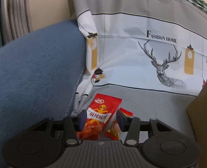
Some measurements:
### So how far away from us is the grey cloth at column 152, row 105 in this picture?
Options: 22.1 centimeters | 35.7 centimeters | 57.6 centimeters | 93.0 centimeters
22.1 centimeters

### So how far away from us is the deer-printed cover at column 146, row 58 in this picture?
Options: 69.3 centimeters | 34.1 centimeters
34.1 centimeters

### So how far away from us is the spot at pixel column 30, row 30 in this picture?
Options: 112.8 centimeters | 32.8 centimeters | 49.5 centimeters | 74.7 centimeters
49.5 centimeters

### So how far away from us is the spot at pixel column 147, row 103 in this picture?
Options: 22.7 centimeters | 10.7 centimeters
22.7 centimeters

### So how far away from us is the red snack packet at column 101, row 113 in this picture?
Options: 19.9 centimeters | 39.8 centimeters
19.9 centimeters

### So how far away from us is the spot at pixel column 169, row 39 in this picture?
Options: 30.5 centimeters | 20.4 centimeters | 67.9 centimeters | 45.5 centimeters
30.5 centimeters

